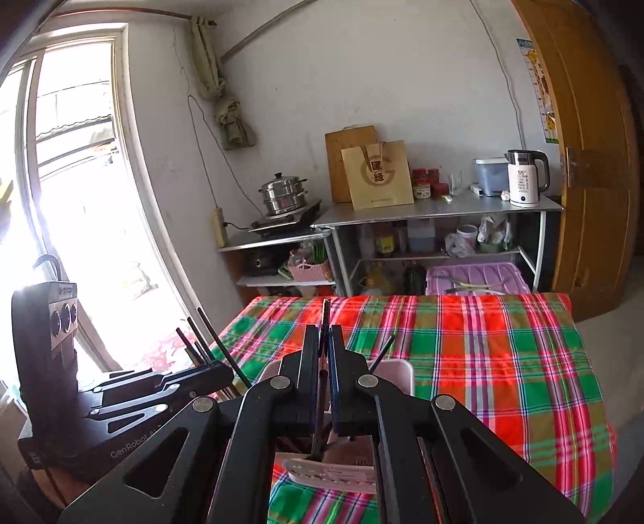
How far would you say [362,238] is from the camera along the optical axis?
1.418 meters

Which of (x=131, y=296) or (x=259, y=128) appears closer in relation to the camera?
(x=259, y=128)

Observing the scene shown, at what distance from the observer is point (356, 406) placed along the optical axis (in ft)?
0.230

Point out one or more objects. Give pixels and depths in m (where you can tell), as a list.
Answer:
- black chopstick (325, 319)
- window (81, 202)
- holder (397, 371): 0.210 m

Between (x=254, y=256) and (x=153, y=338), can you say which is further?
(x=153, y=338)

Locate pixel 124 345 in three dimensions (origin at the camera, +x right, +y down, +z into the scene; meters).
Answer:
(-2.045, 0.777, 1.902)

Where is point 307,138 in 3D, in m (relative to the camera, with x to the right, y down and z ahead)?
(-0.077, -0.835, 1.405)

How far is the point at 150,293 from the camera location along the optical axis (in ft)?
10.142

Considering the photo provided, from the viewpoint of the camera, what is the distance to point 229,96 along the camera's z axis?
4.345 feet

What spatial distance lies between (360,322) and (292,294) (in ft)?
3.951

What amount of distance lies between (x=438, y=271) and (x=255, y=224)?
104.5cm

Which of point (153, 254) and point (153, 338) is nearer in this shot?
point (153, 254)

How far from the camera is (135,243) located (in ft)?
9.475

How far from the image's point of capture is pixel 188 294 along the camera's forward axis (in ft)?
4.331

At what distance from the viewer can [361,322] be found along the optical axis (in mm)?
484

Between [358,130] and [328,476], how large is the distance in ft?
4.857

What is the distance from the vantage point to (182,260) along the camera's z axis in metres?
1.217

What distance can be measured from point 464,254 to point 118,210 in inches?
151.56
